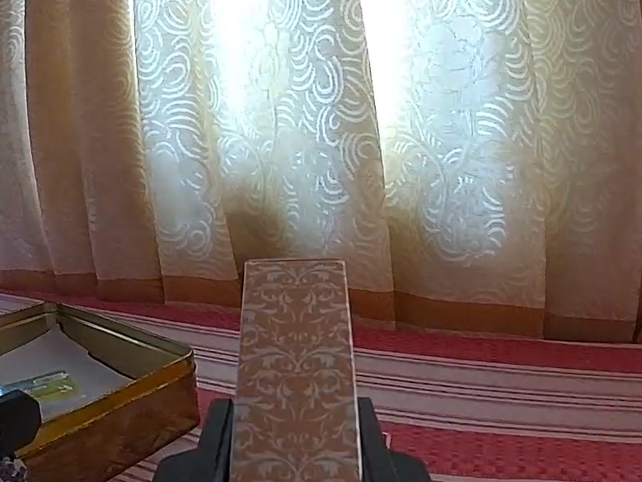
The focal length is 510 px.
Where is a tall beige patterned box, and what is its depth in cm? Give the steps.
Pixel: (296, 464)
Edges: (232, 434), (358, 434)
Span in pixels = 358 − 232 = 126 px
True span ≈ 2.4 cm
Distance from the camera = focal length × true span ÷ span in pixels = 510 × 2.4 ÷ 126 = 9.7 cm
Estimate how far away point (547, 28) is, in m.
0.39
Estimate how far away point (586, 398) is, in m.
0.34
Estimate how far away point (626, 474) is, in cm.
24.7
